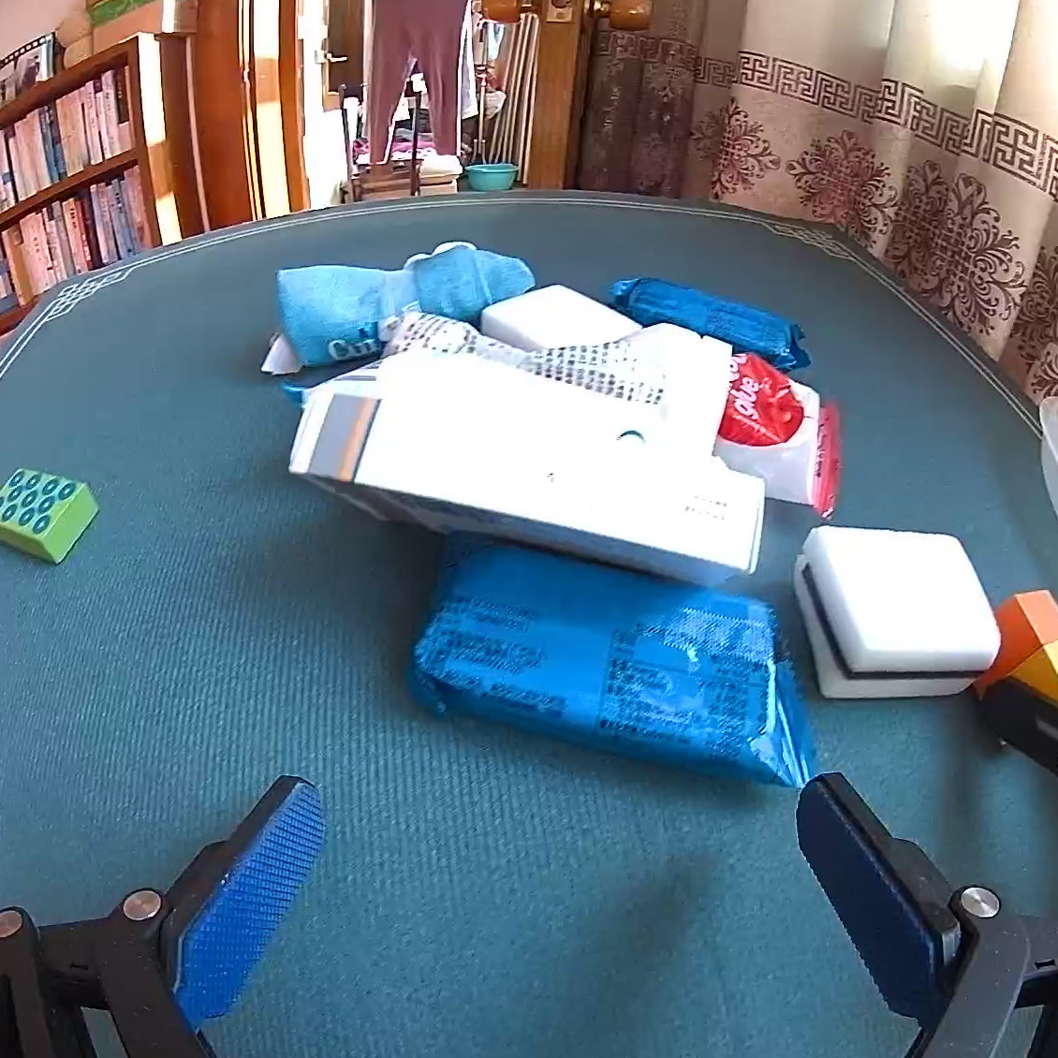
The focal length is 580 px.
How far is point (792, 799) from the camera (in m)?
0.136
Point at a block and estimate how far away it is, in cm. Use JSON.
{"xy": [1030, 619], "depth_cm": 13.6}
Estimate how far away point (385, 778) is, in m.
0.130
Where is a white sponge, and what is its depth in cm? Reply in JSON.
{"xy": [895, 610], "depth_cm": 14.0}
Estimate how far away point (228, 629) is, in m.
0.148
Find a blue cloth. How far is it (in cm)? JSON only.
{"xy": [333, 311], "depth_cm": 19.6}
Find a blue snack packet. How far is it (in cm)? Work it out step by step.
Pixel: (588, 653)
Endpoints: (430, 619), (800, 701)
Size in pixels = sqrt((800 - 430)^2 + (701 - 619)^2) = 379 px
Physical size: about 9.3 cm
Depth = focal length * physical size / size in pixels = 580 * 9.3 / 379 = 14.2 cm
